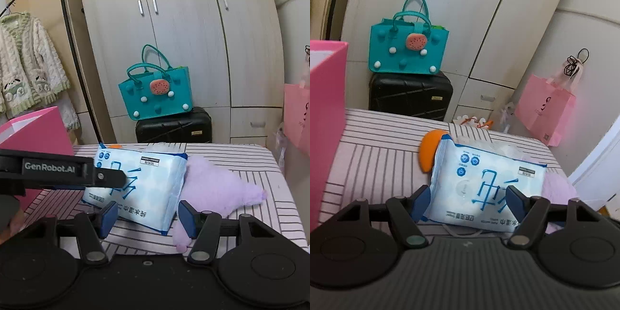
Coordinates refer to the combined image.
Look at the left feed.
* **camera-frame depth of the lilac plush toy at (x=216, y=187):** 6.2 inches
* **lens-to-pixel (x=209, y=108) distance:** 36.3 inches
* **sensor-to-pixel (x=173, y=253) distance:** 5.7 inches
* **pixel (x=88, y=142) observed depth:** 51.1 inches
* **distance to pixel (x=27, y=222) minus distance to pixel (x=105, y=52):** -24.9 inches
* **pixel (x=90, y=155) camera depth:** 13.0 inches
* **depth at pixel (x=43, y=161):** 3.8 inches
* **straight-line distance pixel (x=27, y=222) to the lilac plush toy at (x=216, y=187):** 9.9 inches
